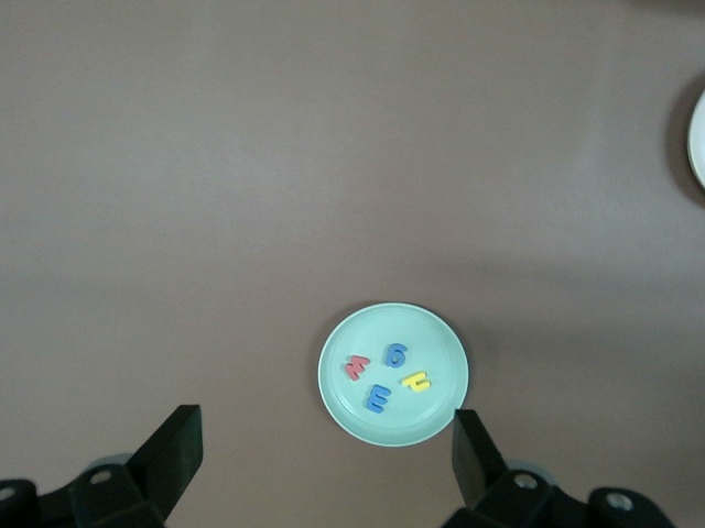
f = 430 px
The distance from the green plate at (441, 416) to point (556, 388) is 0.168 m.
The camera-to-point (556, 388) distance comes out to 0.591 m.
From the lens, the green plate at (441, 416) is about 0.578 m away.
